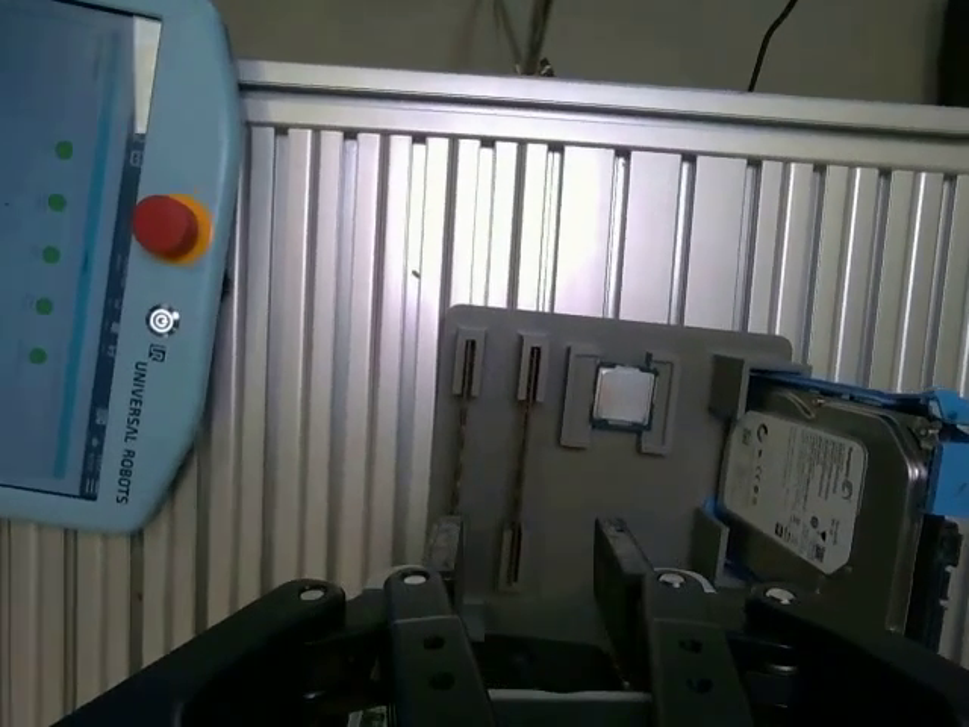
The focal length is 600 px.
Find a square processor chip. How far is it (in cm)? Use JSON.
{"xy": [621, 394], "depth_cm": 34.1}
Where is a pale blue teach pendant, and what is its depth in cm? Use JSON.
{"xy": [106, 273], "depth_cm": 31.9}
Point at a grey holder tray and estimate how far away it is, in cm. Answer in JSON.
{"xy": [666, 341], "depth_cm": 35.0}
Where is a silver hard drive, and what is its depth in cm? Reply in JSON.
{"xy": [818, 485], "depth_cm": 26.3}
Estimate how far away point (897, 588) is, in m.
0.216
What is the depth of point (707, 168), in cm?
35.1
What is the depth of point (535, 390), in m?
0.336
